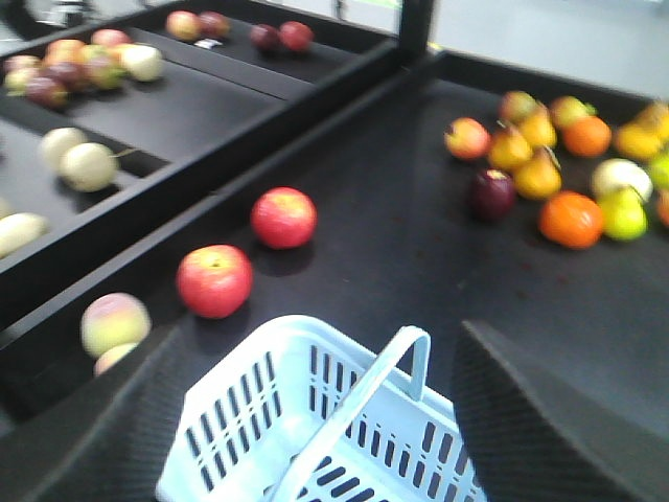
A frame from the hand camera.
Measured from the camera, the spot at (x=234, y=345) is 0.677 m away.
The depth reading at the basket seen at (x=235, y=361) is 0.487 m.
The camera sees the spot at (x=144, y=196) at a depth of 0.806 m.
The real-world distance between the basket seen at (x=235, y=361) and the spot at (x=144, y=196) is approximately 0.413 m.
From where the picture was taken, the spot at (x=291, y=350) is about 0.529 m away.
